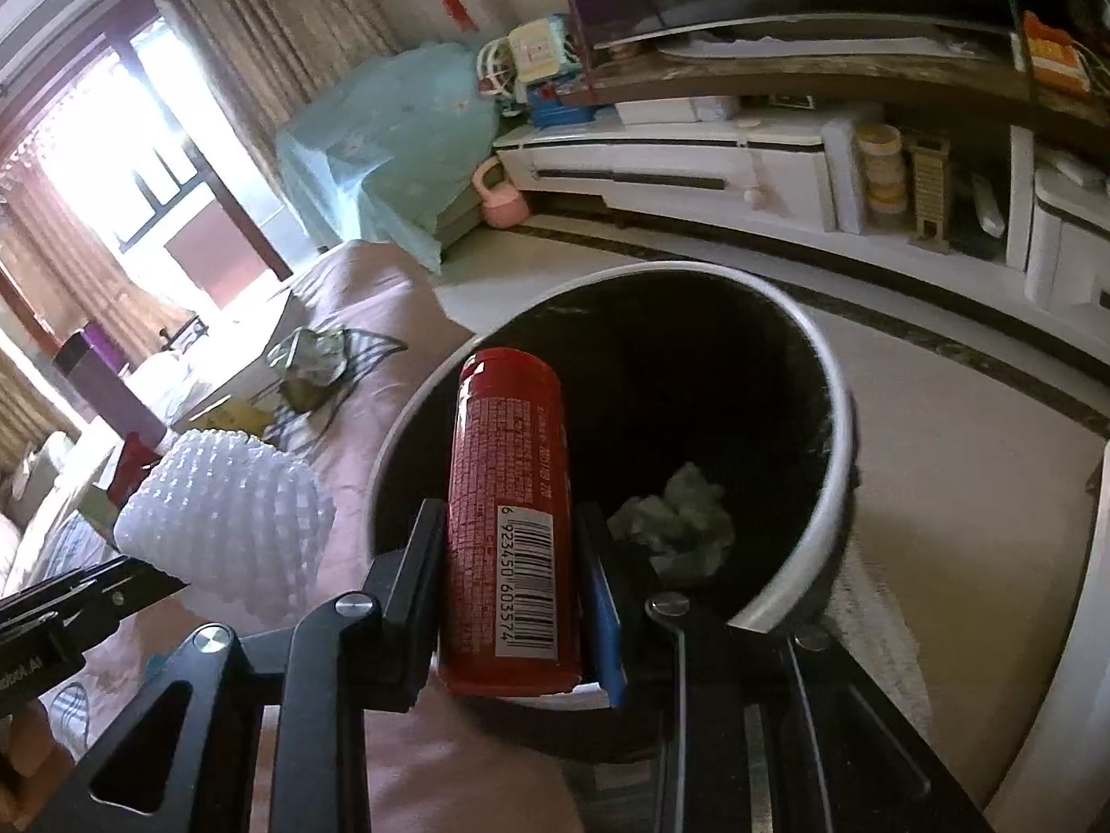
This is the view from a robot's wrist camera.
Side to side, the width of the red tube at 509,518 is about 0.03 meters.
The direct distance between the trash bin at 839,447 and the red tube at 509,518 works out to 0.10 meters.
